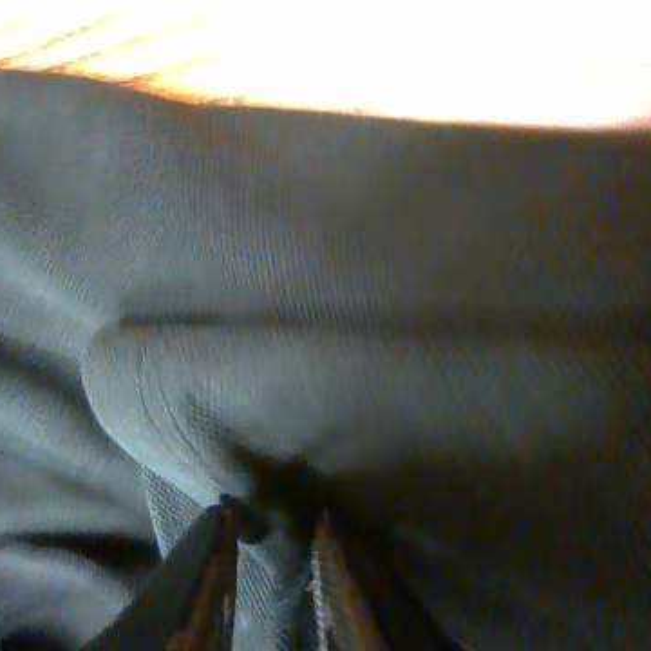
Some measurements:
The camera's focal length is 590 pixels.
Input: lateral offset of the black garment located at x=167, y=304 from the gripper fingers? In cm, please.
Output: Lining my fingers up with the black garment located at x=167, y=304 takes a sideways move of 1.9 centimeters to the left.
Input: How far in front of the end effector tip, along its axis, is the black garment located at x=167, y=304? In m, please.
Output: The approach-axis offset between the TCP and the black garment located at x=167, y=304 is 0.026 meters.
